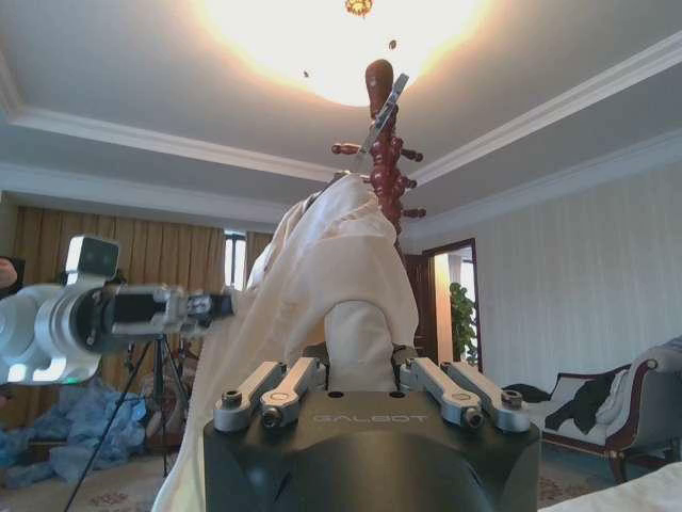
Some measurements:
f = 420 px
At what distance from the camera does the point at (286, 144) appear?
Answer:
~12.2 feet
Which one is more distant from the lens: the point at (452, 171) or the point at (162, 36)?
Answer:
The point at (452, 171)
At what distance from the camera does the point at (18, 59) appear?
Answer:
~8.2 feet
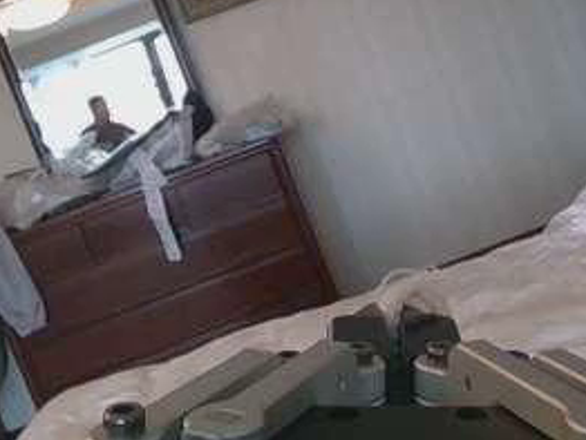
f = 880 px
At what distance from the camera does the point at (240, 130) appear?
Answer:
~10.4 feet
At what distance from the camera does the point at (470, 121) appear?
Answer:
~11.9 feet
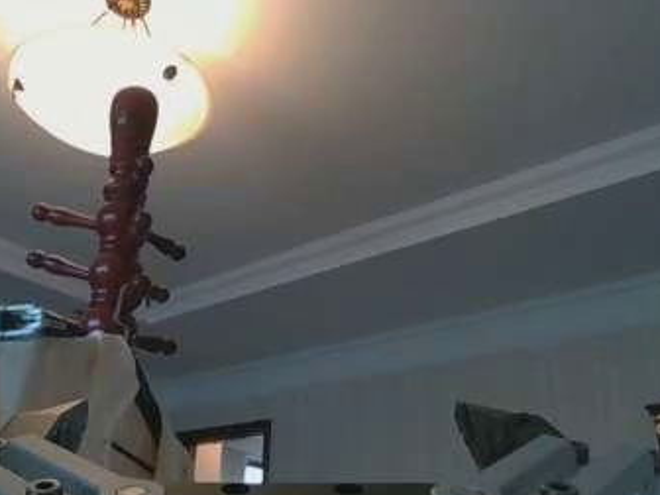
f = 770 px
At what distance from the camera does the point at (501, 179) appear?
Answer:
~10.8 feet
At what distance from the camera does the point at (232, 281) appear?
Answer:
~13.7 feet
